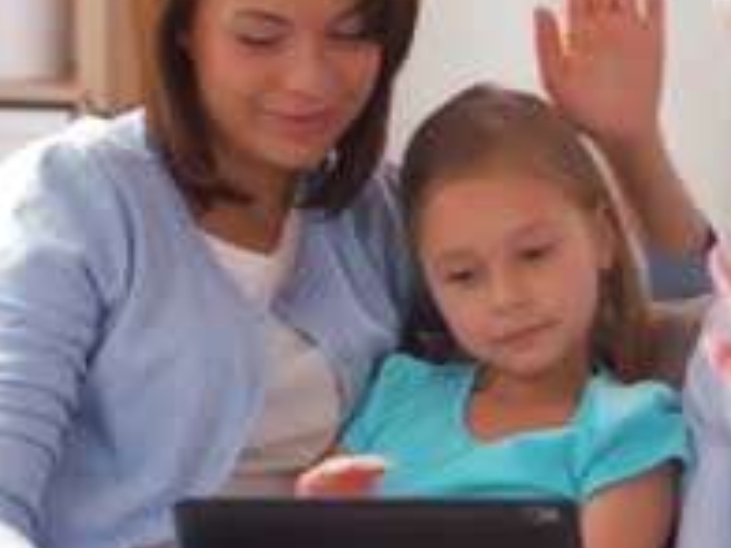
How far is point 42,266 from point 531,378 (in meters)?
0.35

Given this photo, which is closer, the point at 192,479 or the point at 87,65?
the point at 192,479

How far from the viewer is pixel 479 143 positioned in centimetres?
260

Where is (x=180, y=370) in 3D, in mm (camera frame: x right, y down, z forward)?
(-126, 66, 2576)

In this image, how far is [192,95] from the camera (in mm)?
2625

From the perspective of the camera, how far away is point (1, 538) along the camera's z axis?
8.15 feet

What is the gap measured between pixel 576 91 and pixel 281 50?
0.93 ft

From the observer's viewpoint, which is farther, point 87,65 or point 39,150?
point 87,65

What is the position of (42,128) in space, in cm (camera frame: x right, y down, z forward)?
(-35, -16, 409)

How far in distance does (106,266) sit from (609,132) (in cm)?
40

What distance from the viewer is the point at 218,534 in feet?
7.49

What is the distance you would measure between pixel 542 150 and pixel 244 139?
0.21m

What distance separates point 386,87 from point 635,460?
1.09 feet

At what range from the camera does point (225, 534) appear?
2280 millimetres

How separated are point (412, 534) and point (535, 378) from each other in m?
0.40

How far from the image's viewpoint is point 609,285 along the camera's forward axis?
105 inches

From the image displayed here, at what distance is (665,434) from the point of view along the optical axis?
257 centimetres

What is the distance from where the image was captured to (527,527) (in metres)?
2.22

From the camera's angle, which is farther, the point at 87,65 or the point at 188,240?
the point at 87,65

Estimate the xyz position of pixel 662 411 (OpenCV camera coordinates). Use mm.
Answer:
(204, 95, 2578)

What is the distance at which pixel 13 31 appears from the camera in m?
4.16
